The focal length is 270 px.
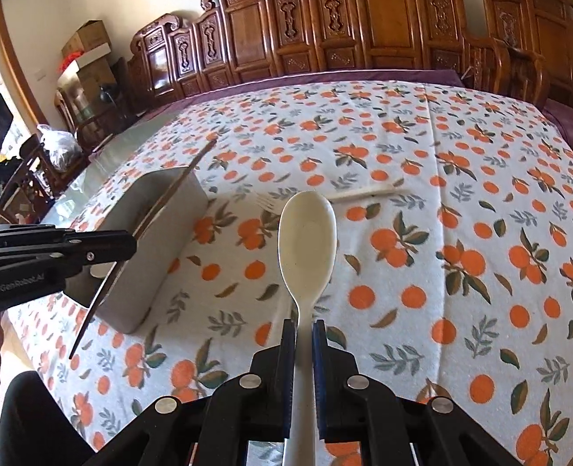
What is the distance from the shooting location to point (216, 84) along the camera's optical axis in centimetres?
139.1

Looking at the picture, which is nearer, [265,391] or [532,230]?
[265,391]

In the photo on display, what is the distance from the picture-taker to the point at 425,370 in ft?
0.494

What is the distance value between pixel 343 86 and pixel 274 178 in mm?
384

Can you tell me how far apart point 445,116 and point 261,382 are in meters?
0.489

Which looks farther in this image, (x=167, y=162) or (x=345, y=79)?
(x=345, y=79)

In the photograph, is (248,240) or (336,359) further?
(248,240)

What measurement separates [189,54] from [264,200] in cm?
157.8

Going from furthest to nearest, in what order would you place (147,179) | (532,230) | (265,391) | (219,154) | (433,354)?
(219,154)
(147,179)
(532,230)
(433,354)
(265,391)

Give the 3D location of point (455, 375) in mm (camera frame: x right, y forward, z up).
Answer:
(116, 141, -96)

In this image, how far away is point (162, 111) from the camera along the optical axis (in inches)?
56.15

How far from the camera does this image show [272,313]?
215mm

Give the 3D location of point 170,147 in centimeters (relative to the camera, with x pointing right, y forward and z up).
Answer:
(-26.3, 55.7, 19.8)

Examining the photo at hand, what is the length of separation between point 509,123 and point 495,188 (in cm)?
24.2

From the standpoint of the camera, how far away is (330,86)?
22.78 inches

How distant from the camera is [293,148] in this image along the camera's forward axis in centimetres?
39.1

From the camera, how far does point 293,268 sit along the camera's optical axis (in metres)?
0.140

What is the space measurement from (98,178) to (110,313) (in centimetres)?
59.3

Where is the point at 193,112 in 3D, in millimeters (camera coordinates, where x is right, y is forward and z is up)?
(-280, 727, 367)

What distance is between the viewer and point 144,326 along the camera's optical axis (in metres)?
0.237

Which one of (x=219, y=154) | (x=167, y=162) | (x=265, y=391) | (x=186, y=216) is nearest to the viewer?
(x=265, y=391)

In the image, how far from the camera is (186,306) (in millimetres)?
242

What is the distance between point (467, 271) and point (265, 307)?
0.176m
